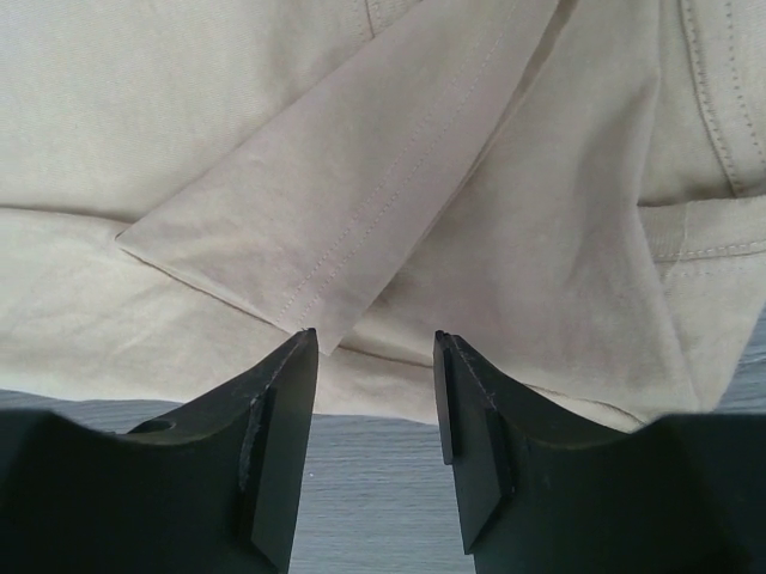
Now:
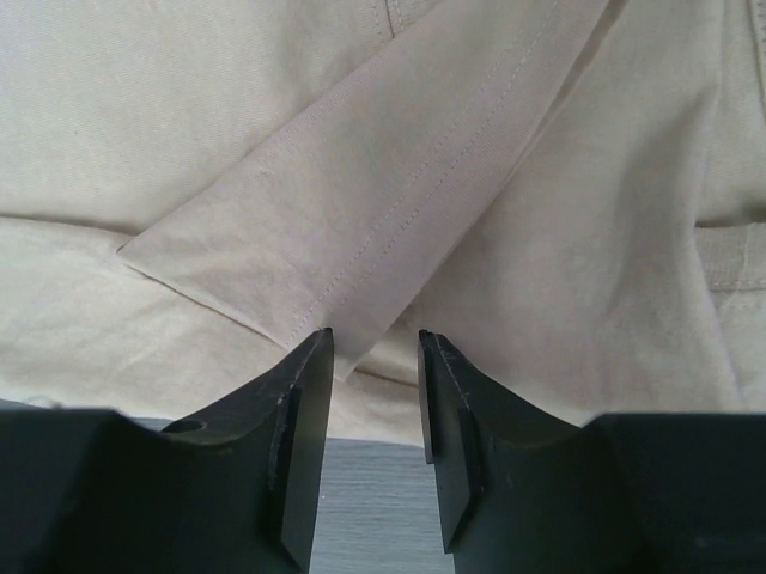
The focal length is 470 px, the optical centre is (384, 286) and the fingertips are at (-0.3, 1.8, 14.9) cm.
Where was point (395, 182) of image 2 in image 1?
[376, 168]
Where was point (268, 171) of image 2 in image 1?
[260, 160]
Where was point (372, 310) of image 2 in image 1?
[356, 288]
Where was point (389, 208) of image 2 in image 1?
[371, 193]
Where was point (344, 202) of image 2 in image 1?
[329, 188]
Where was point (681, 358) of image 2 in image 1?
[631, 318]
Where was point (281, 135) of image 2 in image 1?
[272, 127]
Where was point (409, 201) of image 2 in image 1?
[389, 186]
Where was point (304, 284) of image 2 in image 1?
[293, 264]
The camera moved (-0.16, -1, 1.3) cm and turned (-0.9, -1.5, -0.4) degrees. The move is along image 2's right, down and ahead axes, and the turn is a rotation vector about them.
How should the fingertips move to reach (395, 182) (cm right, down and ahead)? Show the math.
Same point in image 1: (376, 168)
Lens distortion: small
With the camera's turn undone = (376, 168) rotated by (0.9, 1.5, 0.4) degrees = (389, 160)
Parallax in y = 160 − 182 = -22 px
Pixels from centre = 160 − 286 = -126 px
Depth = (focal length × move down − pixels from centre × move ahead) / parallax = (470 × (-1) − (-126) × 1.3) / (-22) = (-470 − (-163.8)) / (-22) = -306.2 / (-22) = 13.9 cm
Right of the camera = (x − centre x) × depth / focal length = (395 − 384) × 13.9 / 470 = 0.3 cm
Down from the camera = (y − centre y) × depth / focal length = (182 − 286) × 13.9 / 470 = -3.1 cm
Offset = (right, down, depth) − fingertips = (0.3, -3.1, 13.9) − (-0.3, 1.8, 14.9) = (0.6, -4.9, -1.0) cm
Between the fingers? no
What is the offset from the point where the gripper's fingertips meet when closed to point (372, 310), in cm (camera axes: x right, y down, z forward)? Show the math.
Same point in image 1: (356, 288)
Lens distortion: small
With the camera's turn undone = (356, 288) rotated by (0.9, 1.5, 0.4) degrees = (368, 280)
Parallax in y = 280 − 310 = -30 px
Pixels from centre = 280 − 286 = -6 px
Depth = (focal length × move down − pixels from centre × move ahead) / parallax = (470 × (-1) − (-6) × 1.3) / (-30) = (-470 − (-7.8)) / (-30) = -462.2 / (-30) = 15.4 cm
Right of the camera = (x − centre x) × depth / focal length = (372 − 384) × 15.4 / 470 = -0.4 cm
Down from the camera = (y − centre y) × depth / focal length = (310 − 286) × 15.4 / 470 = 0.8 cm
Offset = (right, down, depth) − fingertips = (-0.4, 0.8, 15.4) − (-0.3, 1.8, 14.9) = (-0.1, -1.0, 0.5) cm
Between the fingers? maybe
